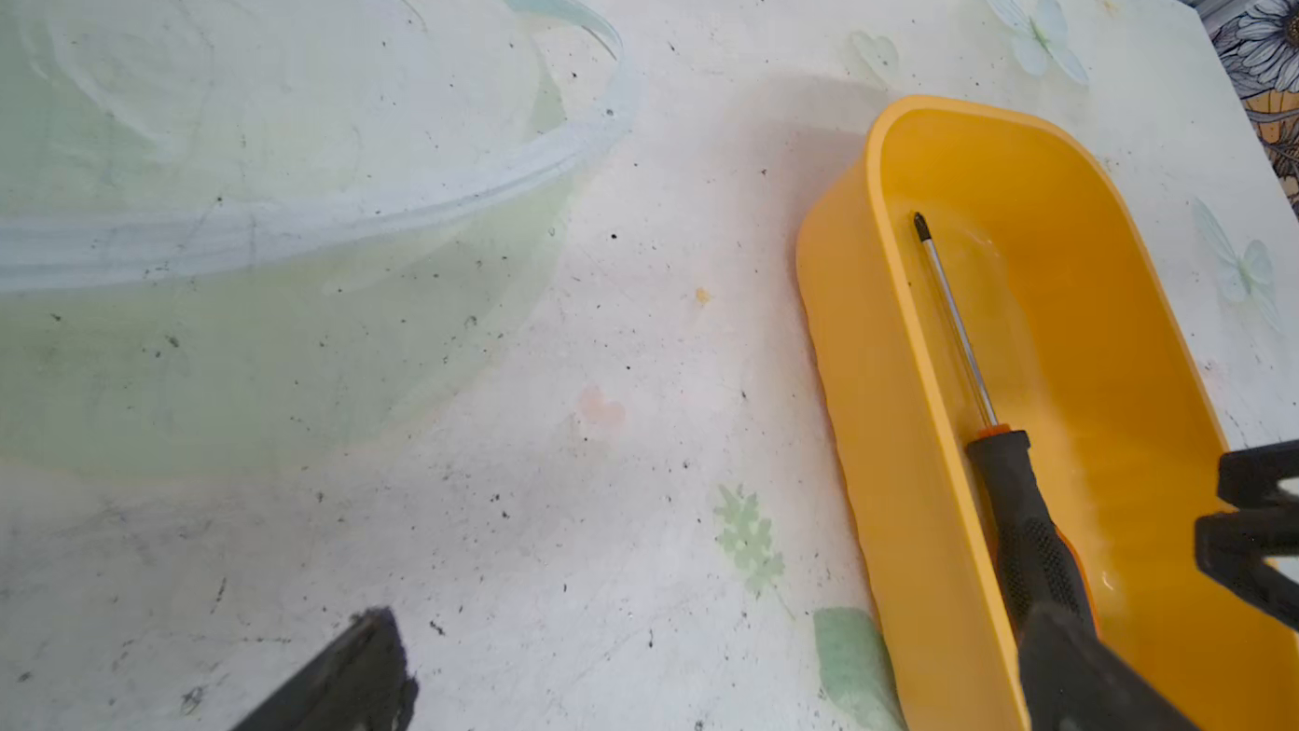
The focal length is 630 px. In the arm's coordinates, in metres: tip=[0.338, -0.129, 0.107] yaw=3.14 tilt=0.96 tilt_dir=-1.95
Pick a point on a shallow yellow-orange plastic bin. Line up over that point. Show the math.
Shallow yellow-orange plastic bin: at (1084, 353)
Going straight down, the gripper lands at: (557, 617)
Error right in the image ≈ 0.240 m
Error up in the image ≈ 0.101 m
Image right, in the arm's axes = (cos(yaw), sin(yaw)) = (cos(3.14), sin(3.14)) = (-1.000, 0.002)
Image up, in the arm's axes = (-sin(yaw), cos(yaw)) = (-0.002, -1.000)
Move = error right × image right + error up × image up = 0.240 × (-1.000, 0.002) + 0.101 × (-0.002, -1.000) = (-0.240, -0.101) m
Target = tip + move = (0.338, -0.129) + (-0.240, -0.101) = (0.098, -0.230) m
Length of the move = √((-0.240)² + (-0.101)²) = 0.260 m
Lined up to begin with (within 0.02 m)? 0.260 ≥ 0.02, so no
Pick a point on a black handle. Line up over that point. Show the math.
Black handle: at (1040, 575)
Going straight down, the gripper lands at: (557, 617)
Error right in the image ≈ 0.183 m
Error up in the image ≈ 0.008 m
Image right, in the arm's axes = (cos(yaw), sin(yaw)) = (cos(3.14), sin(3.14)) = (-1.000, 0.002)
Image up, in the arm's axes = (-sin(yaw), cos(yaw)) = (-0.002, -1.000)
Move = error right × image right + error up × image up = 0.183 × (-1.000, 0.002) + 0.008 × (-0.002, -1.000) = (-0.183, -0.008) m
Target = tip + move = (0.338, -0.129) + (-0.183, -0.008) = (0.155, -0.137) m
Length of the move = √((-0.183)² + (-0.008)²) = 0.183 m
Lined up to begin with (within 0.02 m)? 0.183 ≥ 0.02, so no
